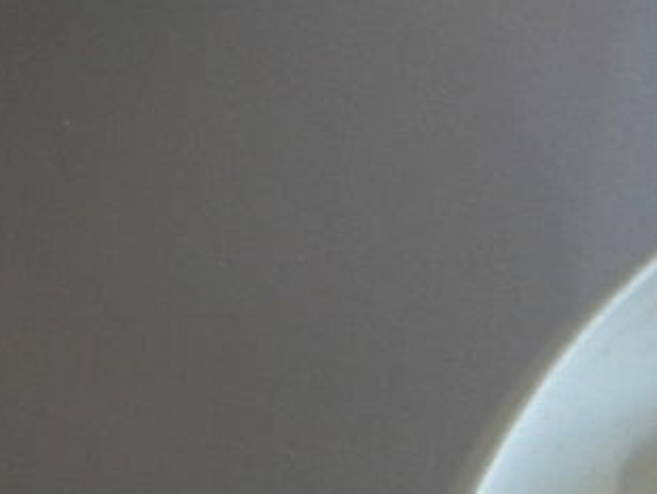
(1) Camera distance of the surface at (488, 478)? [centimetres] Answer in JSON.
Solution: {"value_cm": 17.7}
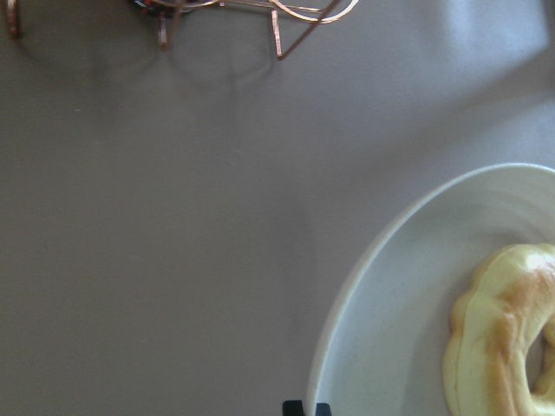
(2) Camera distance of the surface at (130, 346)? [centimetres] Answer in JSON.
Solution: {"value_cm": 25.9}
